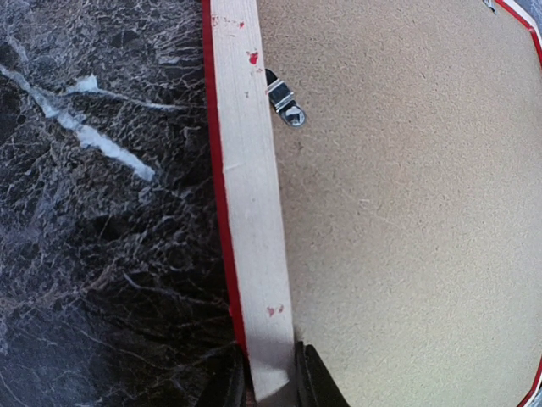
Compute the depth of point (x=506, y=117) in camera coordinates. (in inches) 4.8 inches
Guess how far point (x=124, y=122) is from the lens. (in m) 0.087 metres
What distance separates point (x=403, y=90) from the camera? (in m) 0.103 metres
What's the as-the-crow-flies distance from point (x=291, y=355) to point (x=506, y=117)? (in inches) 6.7 inches
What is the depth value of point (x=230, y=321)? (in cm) 9.9 centimetres
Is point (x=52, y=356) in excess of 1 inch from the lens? yep
